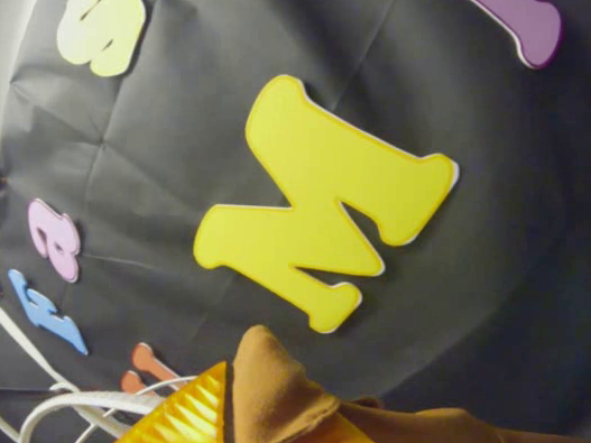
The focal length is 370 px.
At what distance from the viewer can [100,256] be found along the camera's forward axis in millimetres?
685

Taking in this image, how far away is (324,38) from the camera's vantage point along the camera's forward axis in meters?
0.405

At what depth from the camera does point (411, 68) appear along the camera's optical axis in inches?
15.02

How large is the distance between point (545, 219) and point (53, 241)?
0.985m

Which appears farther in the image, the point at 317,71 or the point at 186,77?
the point at 186,77

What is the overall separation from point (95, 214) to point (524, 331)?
0.809m

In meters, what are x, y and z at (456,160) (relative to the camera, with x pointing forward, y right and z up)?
(0.396, 0.195, 0.080)

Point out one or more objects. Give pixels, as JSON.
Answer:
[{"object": "white hanger", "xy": [82, 399]}]

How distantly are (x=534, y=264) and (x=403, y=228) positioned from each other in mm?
196

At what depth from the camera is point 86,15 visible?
0.533m

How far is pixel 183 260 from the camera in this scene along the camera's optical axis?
59.2 cm

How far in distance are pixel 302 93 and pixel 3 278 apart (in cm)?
118.3

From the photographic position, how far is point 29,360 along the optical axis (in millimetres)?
895

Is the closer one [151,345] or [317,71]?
[317,71]

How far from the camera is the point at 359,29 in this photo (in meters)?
0.386

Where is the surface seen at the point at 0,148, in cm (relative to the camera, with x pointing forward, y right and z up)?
(75.0, -82.0, 23.9)

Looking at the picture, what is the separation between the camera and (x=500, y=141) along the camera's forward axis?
37.1cm

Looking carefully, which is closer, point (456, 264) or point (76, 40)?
point (456, 264)
